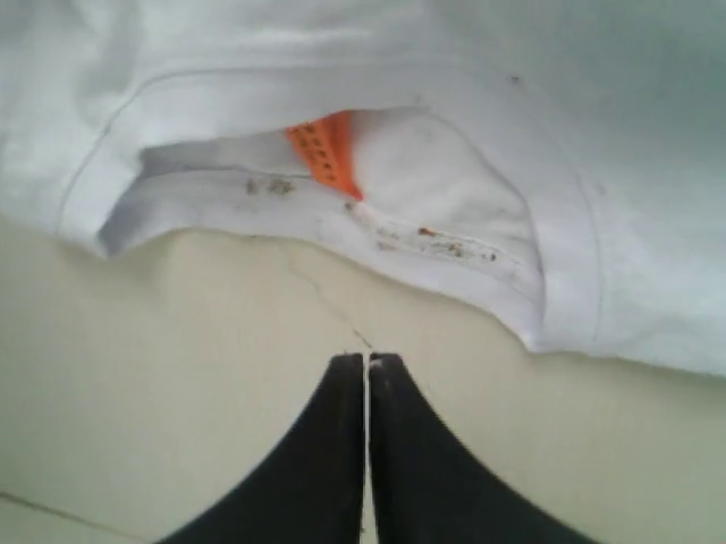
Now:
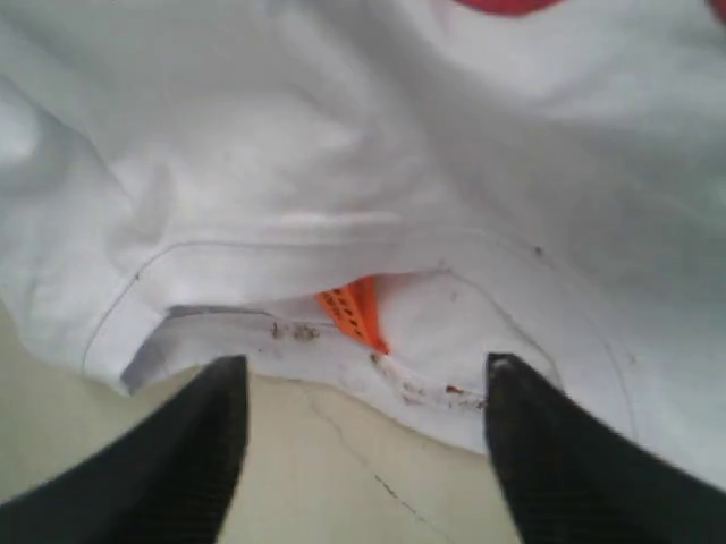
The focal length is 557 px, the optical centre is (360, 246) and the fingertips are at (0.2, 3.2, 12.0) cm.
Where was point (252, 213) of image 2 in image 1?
[223, 35]
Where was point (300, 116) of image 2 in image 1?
out of view
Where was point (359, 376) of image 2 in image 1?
[334, 228]
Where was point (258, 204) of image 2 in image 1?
[229, 24]
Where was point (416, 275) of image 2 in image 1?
[391, 113]
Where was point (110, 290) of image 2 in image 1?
[82, 145]
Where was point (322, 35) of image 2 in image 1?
out of view
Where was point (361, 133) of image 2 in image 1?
out of view
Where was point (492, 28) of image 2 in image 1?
out of view
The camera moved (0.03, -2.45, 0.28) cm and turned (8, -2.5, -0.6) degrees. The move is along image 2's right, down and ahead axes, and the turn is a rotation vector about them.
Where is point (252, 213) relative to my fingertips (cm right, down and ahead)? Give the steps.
In image 1: (223, 35)
Lens distortion: small
Corrected for the turn = (223, 35) rotated by (-8, 2.5, 0.6) degrees = (255, 120)
Parallax in y = 120 − 213 = -93 px
Pixels from centre = 120 − 246 = -126 px
Depth = (focal length × move down − pixels from centre × move ahead) ÷ parallax = (557 × (-2.45) − (-126) × 0.28) ÷ (-93) = (-1364.65 − (-35.28)) ÷ (-93) = -1329.37 ÷ (-93) = 14.3 cm
Right of the camera = (x − centre x) × depth ÷ focal length = (252 − 360) × 14.3 ÷ 557 = -2.8 cm
Down from the camera = (y − centre y) × depth ÷ focal length = (213 − 246) × 14.3 ÷ 557 = -0.8 cm
From the fingertips = (right, down, depth) − fingertips = (-2.8, -0.8, 14.3) − (0.2, 3.2, 12.0) = (-3.0, -4.0, 2.3) cm
Would the fingertips close on that exact spot? no
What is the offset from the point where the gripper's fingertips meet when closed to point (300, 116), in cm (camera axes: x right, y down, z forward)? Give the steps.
In image 1: out of view, so can't triangulate
Depth by eye ≈ 12.8 cm
Right of the camera = (x − centre x) × depth ÷ focal length = (300 − 360) × 12.8 ÷ 557 = -1.4 cm
Down from the camera = (y − centre y) × depth ÷ focal length = (116 − 246) × 12.8 ÷ 557 = -3.0 cm
From the fingertips = (right, down, depth) − fingertips = (-1.4, -3.0, 12.8) − (0.2, 3.2, 12.0) = (-1.6, -6.2, 0.8) cm
Would the fingertips close on that exact spot? no
